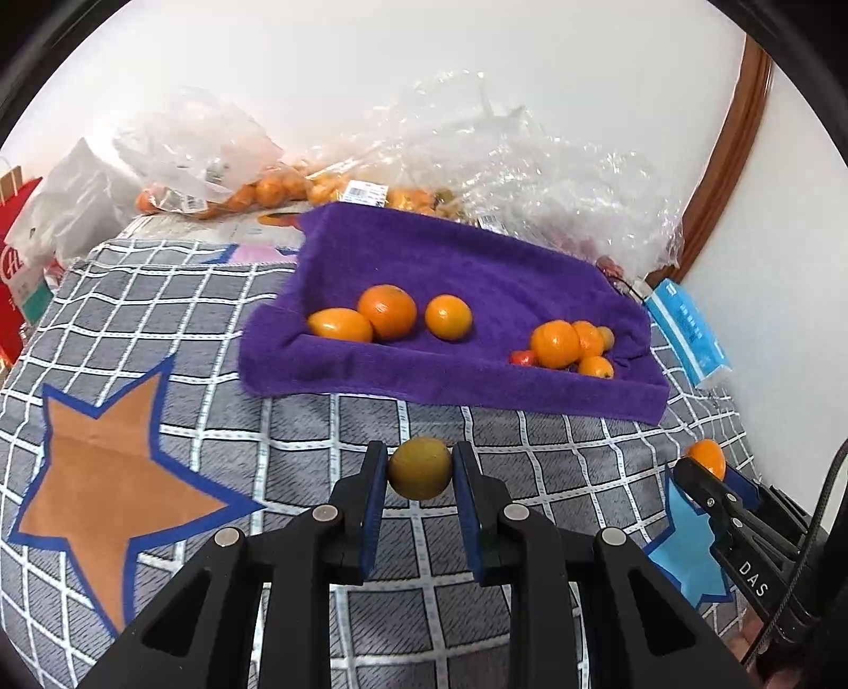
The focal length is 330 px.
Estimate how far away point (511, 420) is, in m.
0.217
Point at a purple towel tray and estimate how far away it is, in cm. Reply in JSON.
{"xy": [451, 382], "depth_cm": 19.9}
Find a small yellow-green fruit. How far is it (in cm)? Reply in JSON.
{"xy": [419, 468], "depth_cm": 11.0}
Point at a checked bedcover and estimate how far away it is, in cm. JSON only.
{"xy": [297, 424], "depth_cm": 17.6}
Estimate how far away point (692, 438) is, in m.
0.243
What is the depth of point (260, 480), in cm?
14.6
